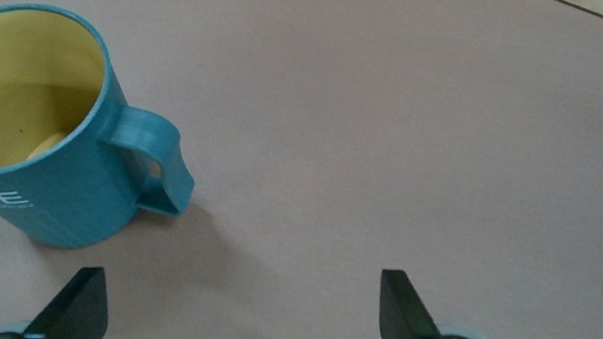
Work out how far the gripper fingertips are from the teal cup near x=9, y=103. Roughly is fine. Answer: 6 in
